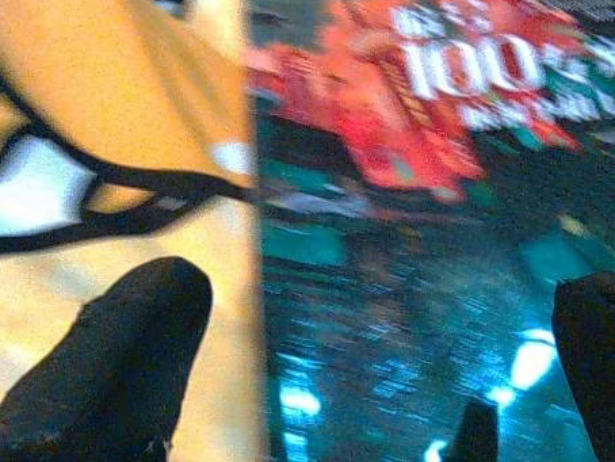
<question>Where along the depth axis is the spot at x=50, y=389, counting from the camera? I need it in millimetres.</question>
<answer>64 millimetres</answer>
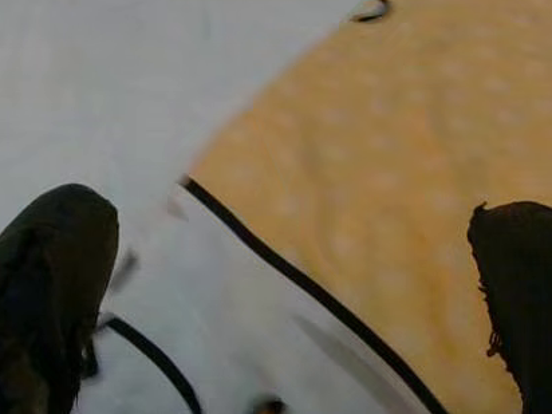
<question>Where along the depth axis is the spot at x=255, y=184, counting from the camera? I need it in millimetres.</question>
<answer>287 millimetres</answer>
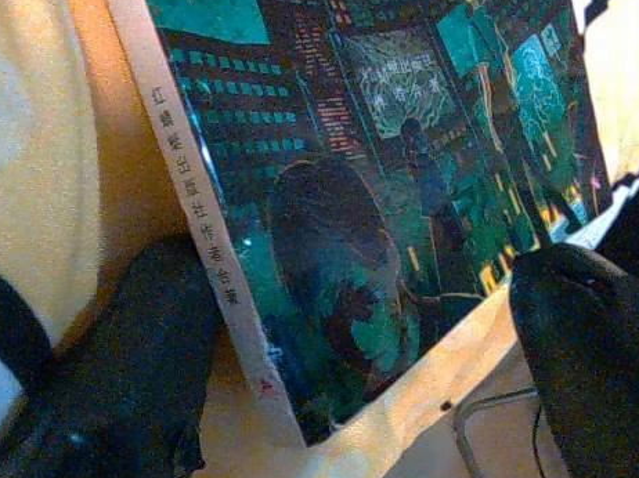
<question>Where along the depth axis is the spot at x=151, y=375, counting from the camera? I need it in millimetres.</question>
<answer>66 millimetres</answer>
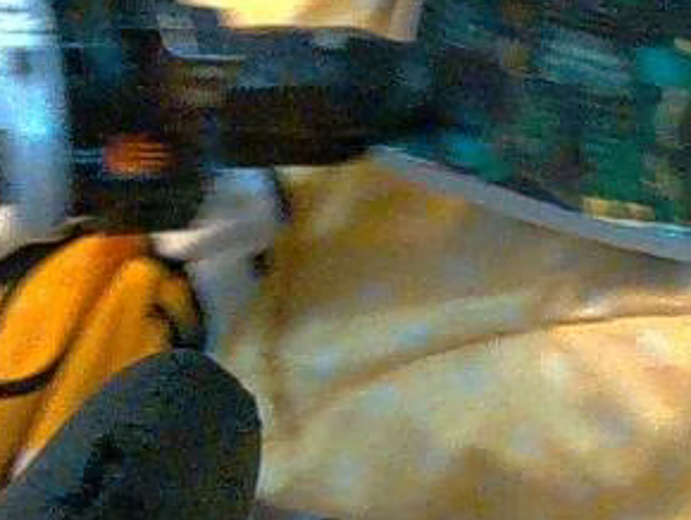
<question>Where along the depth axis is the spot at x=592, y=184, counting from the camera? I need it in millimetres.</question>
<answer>279 millimetres</answer>
